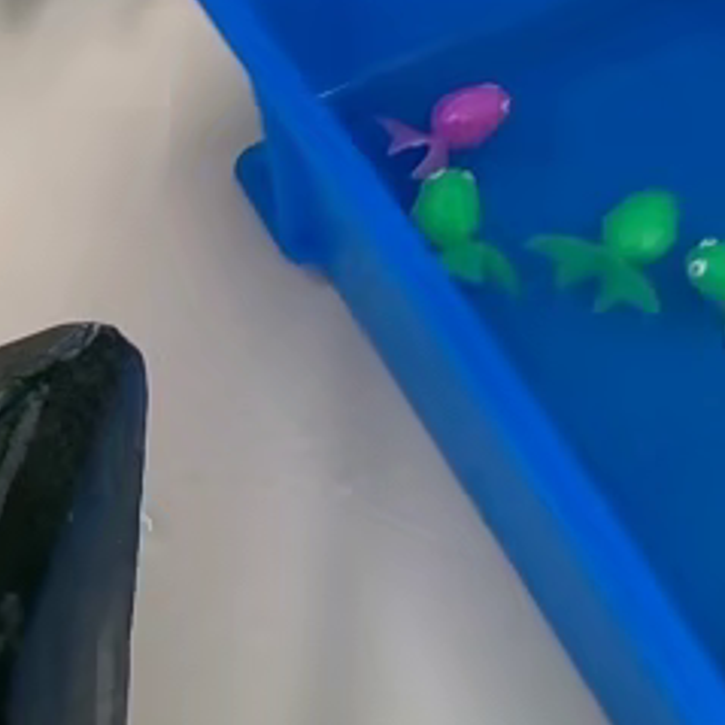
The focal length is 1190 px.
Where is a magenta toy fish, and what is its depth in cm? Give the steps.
Position in the image: (468, 113)
Opposite edges: (389, 153), (509, 108)
Size in pixels = sqrt((509 - 389)^2 + (153 - 108)^2) = 128 px
True size ≈ 3.5 cm
Distance = focal length * true size / size in pixels = 1190 * 3.5 / 128 = 32.5 cm
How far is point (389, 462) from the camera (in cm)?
29.5
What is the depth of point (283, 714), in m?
0.264
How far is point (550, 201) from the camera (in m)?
0.325
